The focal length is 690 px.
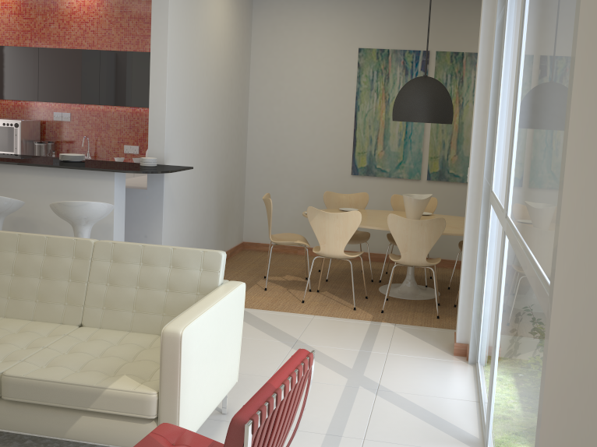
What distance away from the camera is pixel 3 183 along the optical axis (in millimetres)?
5763

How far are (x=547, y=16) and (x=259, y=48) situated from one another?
6160mm

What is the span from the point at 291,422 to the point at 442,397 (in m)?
1.90

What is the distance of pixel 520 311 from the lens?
8.66 ft

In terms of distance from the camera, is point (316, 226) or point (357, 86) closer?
point (316, 226)

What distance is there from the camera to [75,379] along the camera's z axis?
3.29 metres

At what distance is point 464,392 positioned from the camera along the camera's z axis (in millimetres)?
4439

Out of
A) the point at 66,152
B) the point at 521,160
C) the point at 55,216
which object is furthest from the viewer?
the point at 66,152

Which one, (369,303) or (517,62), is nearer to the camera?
(517,62)

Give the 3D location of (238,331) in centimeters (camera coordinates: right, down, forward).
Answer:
(-34, 62, 400)

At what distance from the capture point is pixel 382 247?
831 cm

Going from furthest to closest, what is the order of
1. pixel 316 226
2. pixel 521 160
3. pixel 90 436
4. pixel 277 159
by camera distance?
pixel 277 159 → pixel 316 226 → pixel 90 436 → pixel 521 160

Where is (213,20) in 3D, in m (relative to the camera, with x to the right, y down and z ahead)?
(-0.86, -2.06, 6.98)

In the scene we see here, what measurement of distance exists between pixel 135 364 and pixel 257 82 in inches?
213

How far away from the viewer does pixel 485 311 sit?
449 centimetres

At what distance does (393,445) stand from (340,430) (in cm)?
32

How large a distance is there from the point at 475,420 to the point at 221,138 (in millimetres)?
4484

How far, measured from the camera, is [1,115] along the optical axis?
360 inches

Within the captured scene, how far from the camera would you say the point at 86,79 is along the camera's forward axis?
844 cm

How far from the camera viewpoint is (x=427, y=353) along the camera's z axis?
203 inches

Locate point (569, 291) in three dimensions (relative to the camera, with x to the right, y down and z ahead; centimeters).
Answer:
(53, 13, 133)

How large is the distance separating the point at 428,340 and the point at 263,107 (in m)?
4.02

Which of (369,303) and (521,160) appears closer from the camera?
(521,160)
